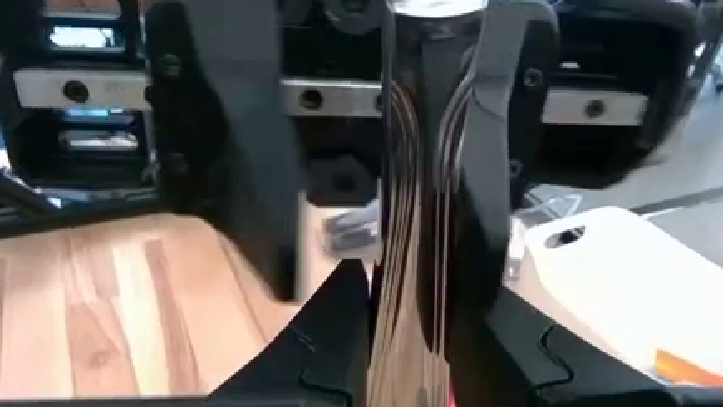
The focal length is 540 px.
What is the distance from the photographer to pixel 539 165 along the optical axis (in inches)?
6.74

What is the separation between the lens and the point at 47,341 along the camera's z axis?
16.19 inches

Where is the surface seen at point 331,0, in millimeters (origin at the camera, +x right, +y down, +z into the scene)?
(-8, -55, 147)

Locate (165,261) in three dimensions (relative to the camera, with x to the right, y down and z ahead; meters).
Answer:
(-0.183, 0.054, 0.505)

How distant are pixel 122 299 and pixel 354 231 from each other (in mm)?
226

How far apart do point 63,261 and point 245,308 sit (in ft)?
0.577

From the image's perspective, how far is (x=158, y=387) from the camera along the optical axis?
15.28 inches

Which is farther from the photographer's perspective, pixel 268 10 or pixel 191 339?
pixel 191 339

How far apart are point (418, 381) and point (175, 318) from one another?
390 millimetres

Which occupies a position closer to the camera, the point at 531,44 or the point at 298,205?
the point at 298,205

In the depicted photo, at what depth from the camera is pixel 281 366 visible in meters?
0.065

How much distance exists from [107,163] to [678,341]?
502 millimetres

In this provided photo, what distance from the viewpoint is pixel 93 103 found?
0.140 m

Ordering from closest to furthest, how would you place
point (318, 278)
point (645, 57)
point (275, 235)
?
point (275, 235), point (645, 57), point (318, 278)

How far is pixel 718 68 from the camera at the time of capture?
12.855 ft

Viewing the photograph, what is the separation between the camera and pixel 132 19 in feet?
0.455

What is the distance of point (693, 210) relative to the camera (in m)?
2.405

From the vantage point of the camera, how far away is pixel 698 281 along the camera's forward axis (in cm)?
46.4

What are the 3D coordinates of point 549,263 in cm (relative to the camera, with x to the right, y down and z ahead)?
(17.6, 5.6, 50.9)

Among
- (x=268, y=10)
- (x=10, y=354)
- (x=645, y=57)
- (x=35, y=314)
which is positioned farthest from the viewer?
(x=35, y=314)

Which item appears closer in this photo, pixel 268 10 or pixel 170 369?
pixel 268 10

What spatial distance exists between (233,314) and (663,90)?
0.382 meters

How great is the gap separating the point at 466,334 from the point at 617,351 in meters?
0.369
